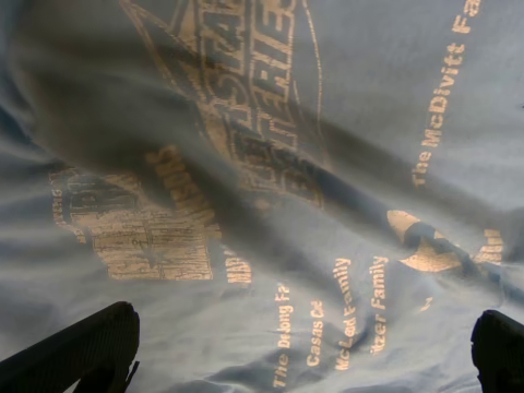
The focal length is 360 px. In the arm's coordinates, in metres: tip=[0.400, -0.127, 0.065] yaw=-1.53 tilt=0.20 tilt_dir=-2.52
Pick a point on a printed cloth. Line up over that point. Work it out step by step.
Printed cloth: pixel (318, 187)
Going straight down, the gripper lands at: (288, 181)
Gap right in the image ≈ 0.013 m
Gap up in the image ≈ -0.004 m
Image right, in the arm's axes = (cos(yaw), sin(yaw)) = (cos(-1.53), sin(-1.53)) = (0.041, -0.999)
Image up, in the arm's axes = (-sin(yaw), cos(yaw)) = (0.999, 0.041)
Move = gap right * image right + gap up * image up = 0.013 * (0.041, -0.999) + (-0.004) * (0.999, 0.041) = (-0.003, -0.013) m
New position = tip + move = (0.400, -0.127) + (-0.003, -0.013) = (0.397, -0.140) m
Distance to move = sqrt((-0.003)^2 + (-0.013)^2) = 0.013 m
Lined up before moving (within 0.02 m)? 0.013 < 0.02, so yes
